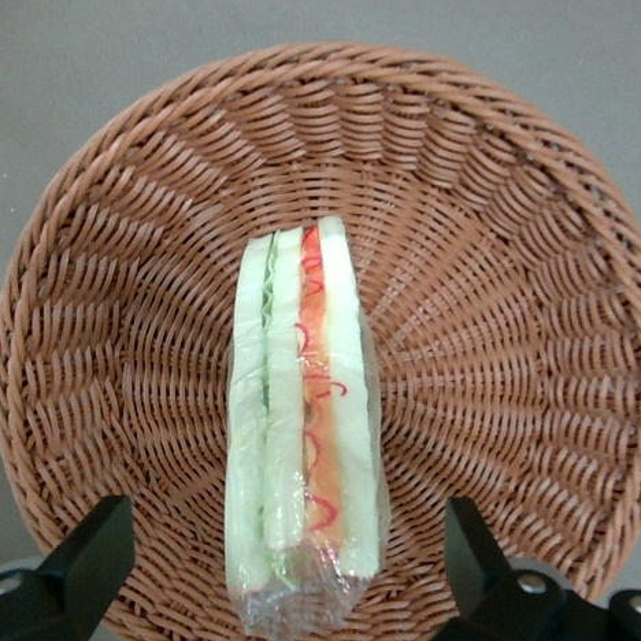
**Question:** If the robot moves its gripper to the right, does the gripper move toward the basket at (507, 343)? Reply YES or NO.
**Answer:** YES

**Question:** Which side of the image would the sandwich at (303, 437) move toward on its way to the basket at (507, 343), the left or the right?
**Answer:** right

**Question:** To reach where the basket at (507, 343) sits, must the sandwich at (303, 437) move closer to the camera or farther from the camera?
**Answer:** farther

